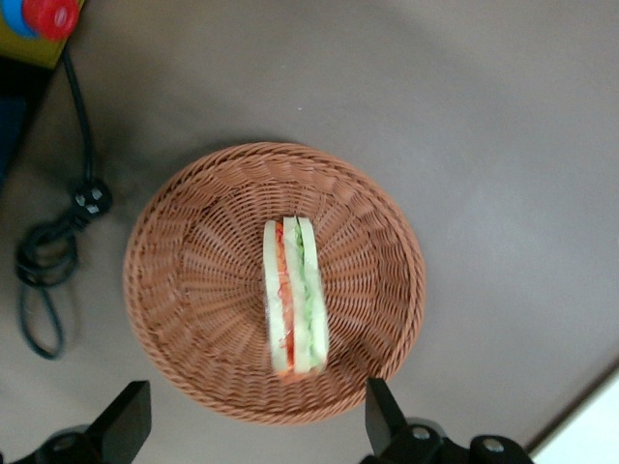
In this picture, how far from the camera is point [41, 72]? Answer in m.
0.346 metres

Estimate the real-world distance between point [267, 63] and point [384, 338]. Answer in m.
0.301 metres

Distance from camera to point [365, 304]: does it exceed 0.7 metres? Return a boolean.
false

Distance from camera to point [384, 338]: does it exceed 0.7 metres? Return a boolean.
false

At what distance from the camera does point [267, 63] appear? Answer in m.
0.362 metres

Given 0.5 metres, is point [239, 81] nearer the camera than that? Return a boolean.
true

Can you tell if point [265, 131] is more than 0.28 metres away from the camera? Return a boolean.
true

